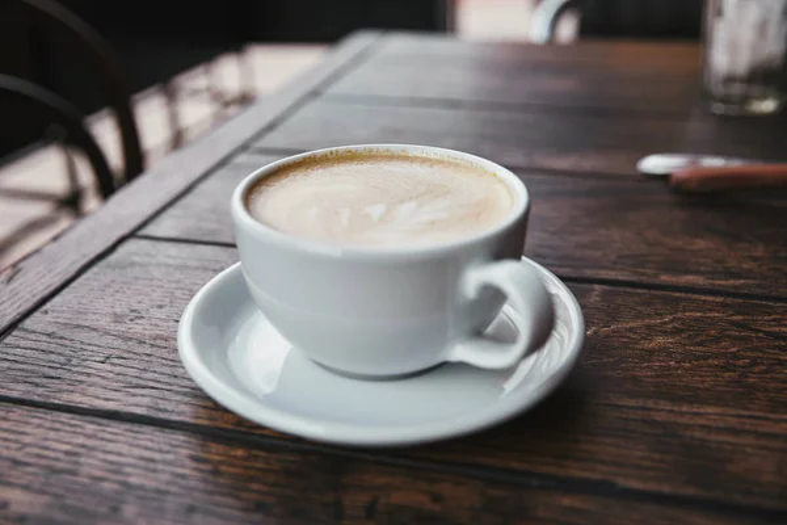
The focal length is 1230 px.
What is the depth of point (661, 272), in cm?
59.6
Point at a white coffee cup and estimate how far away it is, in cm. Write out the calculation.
Location: (396, 289)
Endpoints: (244, 276), (551, 305)
Apparent span = √((551 − 244)² + (305 − 276)²) = 308 px
Physical span ≈ 11.4 cm
Depth = focal length × physical span / apparent span = 1230 × 11.4 / 308 = 45.5 cm
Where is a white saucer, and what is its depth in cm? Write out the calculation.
Location: (360, 404)
Endpoints: (182, 361), (556, 385)
Apparent span = √((556 − 182)² + (385 − 361)²) = 375 px
Physical span ≈ 14.5 cm
Depth = focal length × physical span / apparent span = 1230 × 14.5 / 375 = 47.6 cm
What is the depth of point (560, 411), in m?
0.472
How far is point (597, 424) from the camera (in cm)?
46.5
